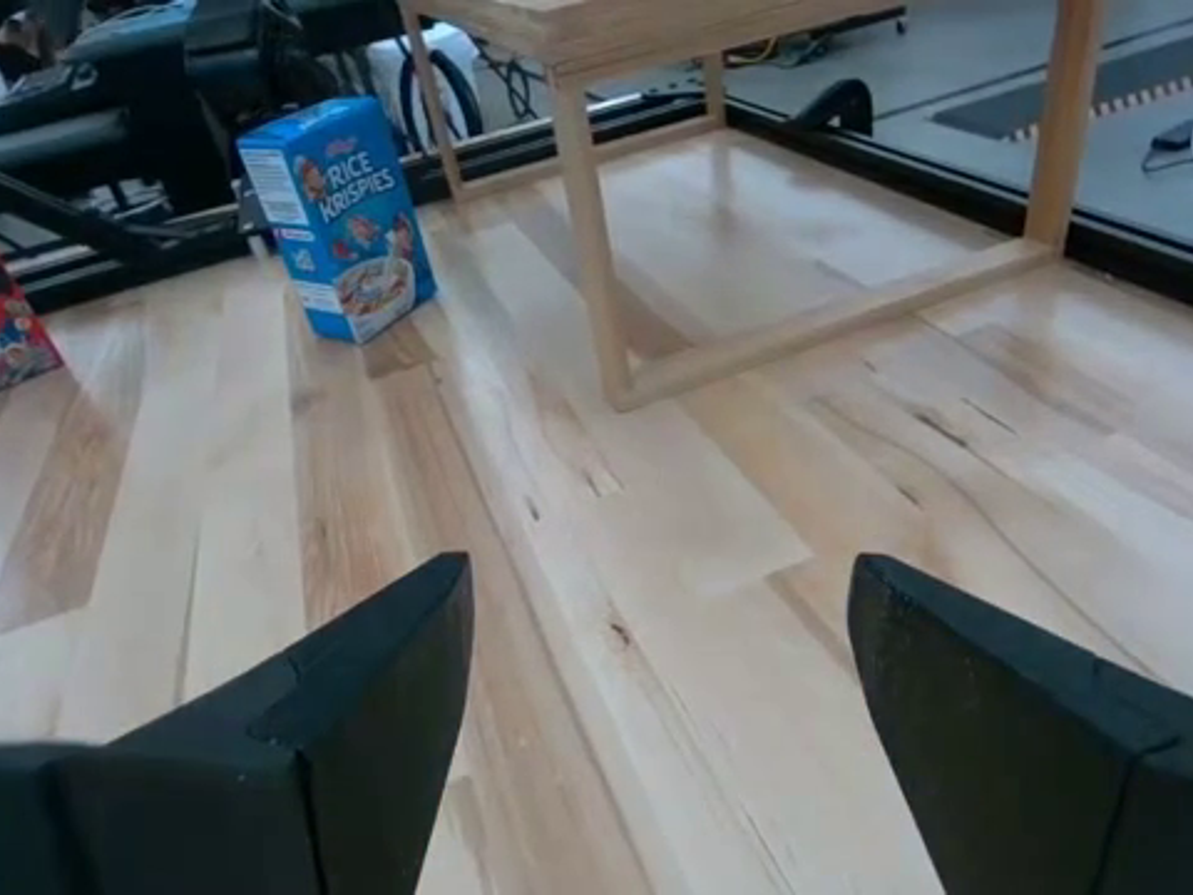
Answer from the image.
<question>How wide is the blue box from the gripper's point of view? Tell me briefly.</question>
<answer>Maybe 8.3 centimeters.</answer>
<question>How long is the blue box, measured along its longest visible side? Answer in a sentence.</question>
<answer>I'd say 13.0 centimeters.</answer>
